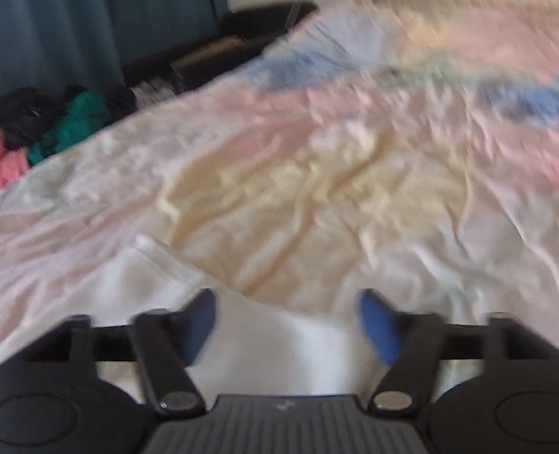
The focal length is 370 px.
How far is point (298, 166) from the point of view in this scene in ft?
1.352

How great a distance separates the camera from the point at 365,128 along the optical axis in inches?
17.33

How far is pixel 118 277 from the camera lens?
284 millimetres

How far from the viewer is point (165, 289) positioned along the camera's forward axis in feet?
0.890

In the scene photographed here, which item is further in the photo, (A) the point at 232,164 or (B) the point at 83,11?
(B) the point at 83,11

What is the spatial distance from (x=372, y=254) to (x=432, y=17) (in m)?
0.597

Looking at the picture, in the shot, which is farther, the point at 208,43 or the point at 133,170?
the point at 208,43

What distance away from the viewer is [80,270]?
12.60 inches

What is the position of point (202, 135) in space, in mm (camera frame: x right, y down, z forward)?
(-116, -137, 529)

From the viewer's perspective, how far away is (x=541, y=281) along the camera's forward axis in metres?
0.216

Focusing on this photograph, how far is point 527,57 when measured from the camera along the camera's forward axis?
50.0 centimetres

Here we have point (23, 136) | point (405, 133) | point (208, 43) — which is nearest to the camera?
point (405, 133)

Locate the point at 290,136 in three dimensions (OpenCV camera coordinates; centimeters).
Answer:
(1.4, -11.9, 47.0)

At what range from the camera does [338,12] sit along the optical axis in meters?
0.747

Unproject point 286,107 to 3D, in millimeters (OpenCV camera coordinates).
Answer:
(11, -193, 570)

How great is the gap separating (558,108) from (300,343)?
49.0 centimetres

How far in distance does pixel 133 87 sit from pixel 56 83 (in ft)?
1.165

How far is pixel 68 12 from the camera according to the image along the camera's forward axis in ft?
3.757

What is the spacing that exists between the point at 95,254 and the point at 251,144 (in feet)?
0.768

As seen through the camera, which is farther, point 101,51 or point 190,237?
point 101,51

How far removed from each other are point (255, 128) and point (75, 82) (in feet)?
4.113

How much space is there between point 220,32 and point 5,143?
3.844 ft

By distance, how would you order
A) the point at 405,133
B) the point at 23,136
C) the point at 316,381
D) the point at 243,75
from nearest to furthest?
the point at 316,381 → the point at 405,133 → the point at 243,75 → the point at 23,136
